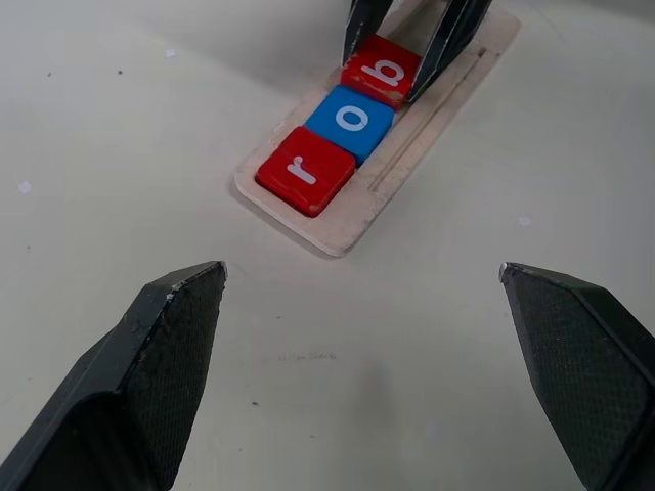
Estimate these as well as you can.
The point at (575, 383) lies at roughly 7.2 centimeters from the camera.
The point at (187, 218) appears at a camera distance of 16.3 centimeters.
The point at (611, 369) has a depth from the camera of 6.3 centimeters.
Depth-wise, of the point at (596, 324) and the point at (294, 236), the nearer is the point at (596, 324).
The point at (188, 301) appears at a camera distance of 7.8 centimeters.
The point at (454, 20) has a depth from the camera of 17.1 centimeters.
